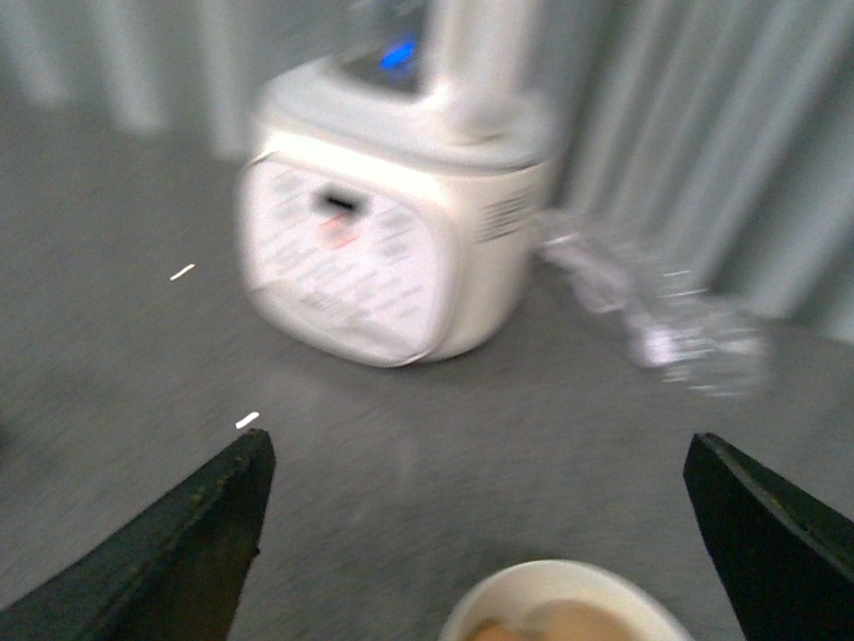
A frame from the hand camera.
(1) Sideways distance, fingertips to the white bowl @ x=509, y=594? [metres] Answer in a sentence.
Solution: To line the gripper up with the white bowl @ x=509, y=594, it needs to move 0.031 metres right.
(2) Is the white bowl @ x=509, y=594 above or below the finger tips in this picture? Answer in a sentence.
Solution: In the picture, the white bowl @ x=509, y=594 is below the finger tips.
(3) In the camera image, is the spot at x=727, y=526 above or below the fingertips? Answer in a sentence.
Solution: In the camera image, the spot at x=727, y=526 is below the fingertips.
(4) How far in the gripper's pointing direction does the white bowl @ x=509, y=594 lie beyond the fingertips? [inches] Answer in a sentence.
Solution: Along the tool axis, the white bowl @ x=509, y=594 sits beyond the tool tip by 3.2 inches.
